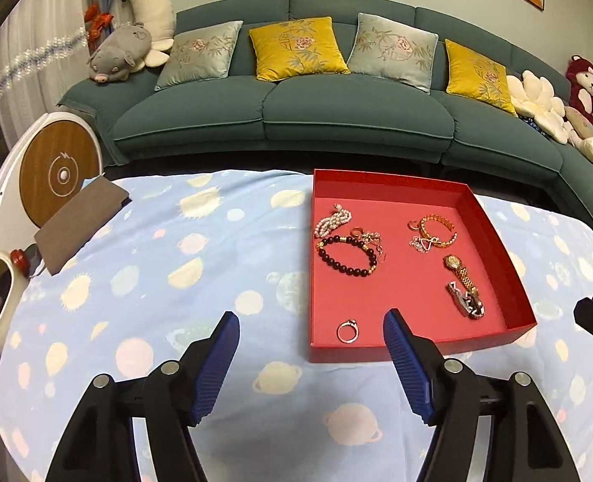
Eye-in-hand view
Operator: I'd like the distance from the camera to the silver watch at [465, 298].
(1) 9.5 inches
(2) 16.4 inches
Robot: 1
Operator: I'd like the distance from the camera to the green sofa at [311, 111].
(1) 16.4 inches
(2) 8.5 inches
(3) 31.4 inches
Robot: 3
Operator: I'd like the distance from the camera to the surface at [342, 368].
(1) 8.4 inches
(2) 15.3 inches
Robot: 1
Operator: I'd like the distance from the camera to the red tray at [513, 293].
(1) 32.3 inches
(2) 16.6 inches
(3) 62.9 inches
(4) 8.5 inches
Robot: 4
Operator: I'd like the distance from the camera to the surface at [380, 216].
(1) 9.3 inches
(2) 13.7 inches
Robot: 2
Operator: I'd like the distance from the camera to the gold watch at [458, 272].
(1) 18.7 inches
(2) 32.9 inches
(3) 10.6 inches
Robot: 3
